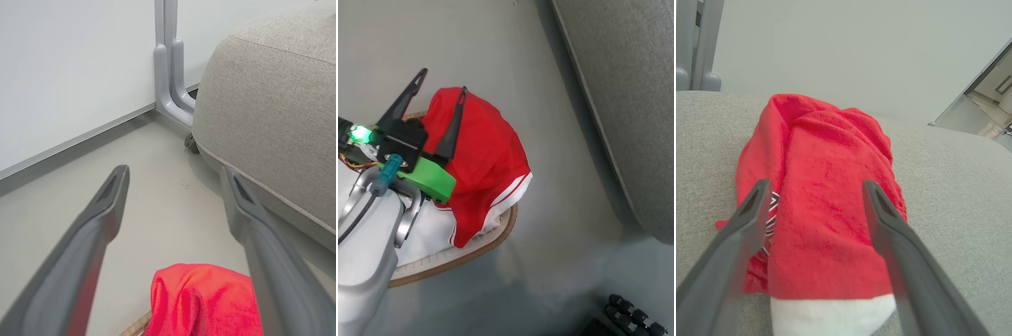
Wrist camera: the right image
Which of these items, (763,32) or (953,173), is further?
(763,32)

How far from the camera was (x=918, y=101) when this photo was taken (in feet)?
3.167

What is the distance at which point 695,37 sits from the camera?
0.432 meters

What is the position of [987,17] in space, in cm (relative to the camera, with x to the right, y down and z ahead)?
(45.1, -47.7, 77.3)

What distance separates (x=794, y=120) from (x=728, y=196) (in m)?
0.086

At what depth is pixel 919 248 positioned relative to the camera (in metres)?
0.076

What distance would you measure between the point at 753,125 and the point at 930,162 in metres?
0.297

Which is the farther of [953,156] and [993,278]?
[953,156]

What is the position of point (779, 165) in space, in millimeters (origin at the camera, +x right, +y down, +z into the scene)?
(-43, -1, 149)

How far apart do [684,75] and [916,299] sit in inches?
23.51

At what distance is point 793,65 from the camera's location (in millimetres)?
589

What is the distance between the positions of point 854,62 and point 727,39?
357mm

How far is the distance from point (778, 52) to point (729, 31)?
122 mm

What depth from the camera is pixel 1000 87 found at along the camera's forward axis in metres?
4.259

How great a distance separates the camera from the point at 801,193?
139 mm

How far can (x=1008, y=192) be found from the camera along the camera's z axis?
0.478 m

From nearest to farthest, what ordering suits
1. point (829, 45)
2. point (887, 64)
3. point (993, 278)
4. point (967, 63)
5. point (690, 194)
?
point (690, 194), point (993, 278), point (829, 45), point (887, 64), point (967, 63)

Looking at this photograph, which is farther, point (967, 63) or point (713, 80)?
point (967, 63)

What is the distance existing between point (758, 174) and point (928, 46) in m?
0.789

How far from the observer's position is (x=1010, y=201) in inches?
17.94

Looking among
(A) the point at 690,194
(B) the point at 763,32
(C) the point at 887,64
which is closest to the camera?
(A) the point at 690,194

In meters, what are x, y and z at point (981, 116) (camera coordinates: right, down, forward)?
(1.962, -0.751, 3.591)

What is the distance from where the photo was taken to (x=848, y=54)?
0.644m
